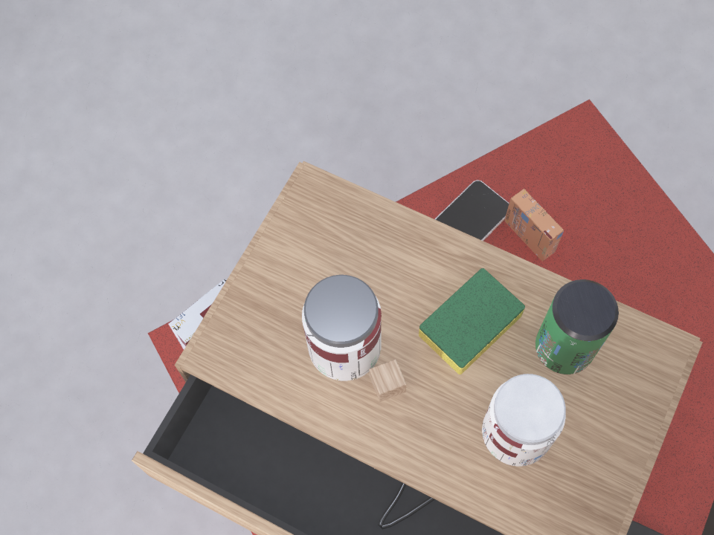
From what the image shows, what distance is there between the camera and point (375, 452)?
3.354 feet

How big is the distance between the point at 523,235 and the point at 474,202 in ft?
0.306

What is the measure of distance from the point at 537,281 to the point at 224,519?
41.24 inches

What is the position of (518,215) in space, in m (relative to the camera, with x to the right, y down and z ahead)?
(0.238, -0.077, 1.409)

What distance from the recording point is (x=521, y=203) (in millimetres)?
1391

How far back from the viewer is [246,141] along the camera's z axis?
2239 mm

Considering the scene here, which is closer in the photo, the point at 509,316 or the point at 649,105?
the point at 509,316

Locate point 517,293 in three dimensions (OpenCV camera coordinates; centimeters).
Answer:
(18.3, 2.9, 109.1)

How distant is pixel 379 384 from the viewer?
1020 millimetres

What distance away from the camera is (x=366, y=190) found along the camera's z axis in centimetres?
114.8

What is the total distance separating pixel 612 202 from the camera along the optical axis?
4.837 ft

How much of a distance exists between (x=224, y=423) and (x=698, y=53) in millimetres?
1687

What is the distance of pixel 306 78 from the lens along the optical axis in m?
2.306

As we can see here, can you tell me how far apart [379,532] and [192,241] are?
46.60 inches

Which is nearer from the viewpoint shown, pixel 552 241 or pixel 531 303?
pixel 531 303

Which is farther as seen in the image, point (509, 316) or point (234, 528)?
point (234, 528)

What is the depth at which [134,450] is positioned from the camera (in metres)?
1.955
